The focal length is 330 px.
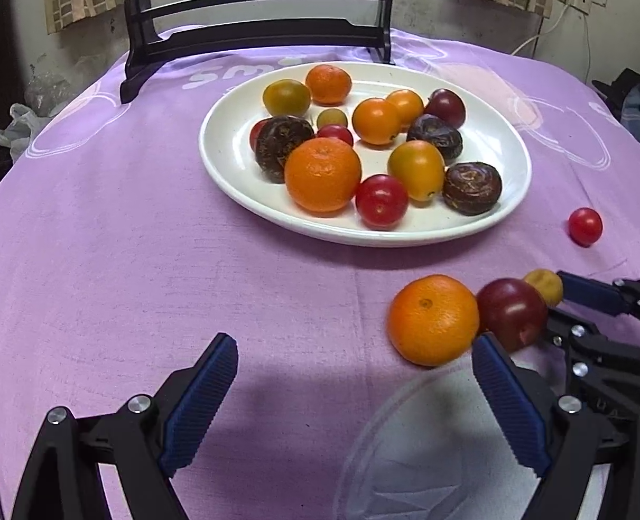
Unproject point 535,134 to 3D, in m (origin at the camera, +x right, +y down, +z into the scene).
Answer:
(0.230, -0.136, 0.275)

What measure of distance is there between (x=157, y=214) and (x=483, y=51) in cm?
54.1

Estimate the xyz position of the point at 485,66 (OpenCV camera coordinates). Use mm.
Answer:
(235, -283, 367)

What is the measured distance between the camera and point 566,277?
15.7 cm

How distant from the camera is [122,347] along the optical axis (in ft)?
0.50

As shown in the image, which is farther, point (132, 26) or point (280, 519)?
point (132, 26)

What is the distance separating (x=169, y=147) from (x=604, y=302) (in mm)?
345

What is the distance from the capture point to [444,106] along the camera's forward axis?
24.0 centimetres

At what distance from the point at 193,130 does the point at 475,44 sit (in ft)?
3.40

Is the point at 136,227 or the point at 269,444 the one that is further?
the point at 136,227

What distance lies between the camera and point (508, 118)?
0.956ft

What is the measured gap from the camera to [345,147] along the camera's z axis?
0.18m

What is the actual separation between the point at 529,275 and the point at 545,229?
0.241 ft

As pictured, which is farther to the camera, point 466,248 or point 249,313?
point 466,248

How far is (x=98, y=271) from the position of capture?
0.18 metres

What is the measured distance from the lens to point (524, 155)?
202 mm

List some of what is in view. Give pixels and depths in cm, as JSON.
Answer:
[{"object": "small yellow fruit", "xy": [544, 284], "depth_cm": 15.1}, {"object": "red tomato", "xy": [584, 227], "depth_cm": 18.5}, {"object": "dark red plum", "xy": [511, 313], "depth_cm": 13.1}, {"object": "dark wooden screen stand", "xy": [258, 27], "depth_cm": 34.5}, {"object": "white plate", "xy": [509, 198], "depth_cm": 17.6}]

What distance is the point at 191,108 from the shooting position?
291 mm
